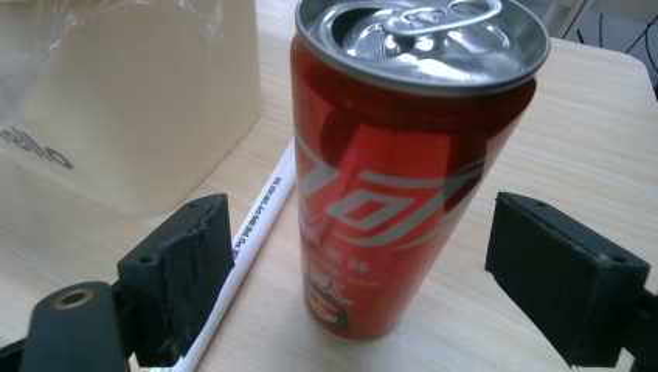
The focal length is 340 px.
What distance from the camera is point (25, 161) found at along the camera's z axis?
215 mm

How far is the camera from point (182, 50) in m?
0.167

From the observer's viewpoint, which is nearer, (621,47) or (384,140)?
(384,140)

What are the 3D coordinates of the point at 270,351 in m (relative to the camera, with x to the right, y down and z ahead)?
(-0.028, 0.081, 0.165)

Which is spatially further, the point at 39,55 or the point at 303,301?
the point at 303,301

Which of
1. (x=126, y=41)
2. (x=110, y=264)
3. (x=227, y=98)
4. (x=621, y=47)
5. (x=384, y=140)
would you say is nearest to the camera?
(x=384, y=140)

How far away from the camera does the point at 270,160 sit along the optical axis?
9.69 inches

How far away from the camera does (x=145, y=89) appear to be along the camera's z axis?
0.518ft

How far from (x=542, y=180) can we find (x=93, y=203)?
31.0 cm

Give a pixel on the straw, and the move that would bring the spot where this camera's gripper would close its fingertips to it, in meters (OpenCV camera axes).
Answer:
(256, 220), offset (-0.051, 0.014, 0.085)

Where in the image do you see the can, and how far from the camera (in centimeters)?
(388, 194), 8.1 centimeters

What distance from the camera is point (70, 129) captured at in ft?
0.493

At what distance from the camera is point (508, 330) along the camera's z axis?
0.577 feet

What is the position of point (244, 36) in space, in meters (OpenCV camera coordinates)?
(-0.053, -0.095, 0.213)

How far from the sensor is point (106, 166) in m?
0.171

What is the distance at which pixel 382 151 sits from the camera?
72 millimetres

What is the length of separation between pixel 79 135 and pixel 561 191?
0.296 meters

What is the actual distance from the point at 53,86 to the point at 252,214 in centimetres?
11.1

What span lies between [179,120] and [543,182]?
0.821 ft
